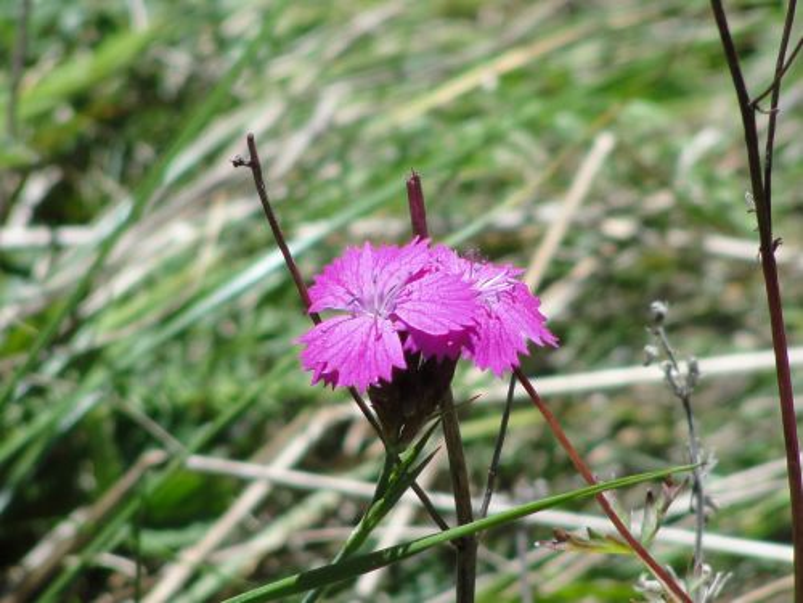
Question: longest dimension the purple petal located at [366, 275]
I need it in centimetres. Just the number.
Answer: 1.7

Question: open gripper how much for the pink flower located at [381, 312]? I need it in centimetres. Just the number.
Answer: 2.3

Question: How long is the brown stick located at [309, 303] physically? I need it in centimetres. Just the number.
Answer: 5.8

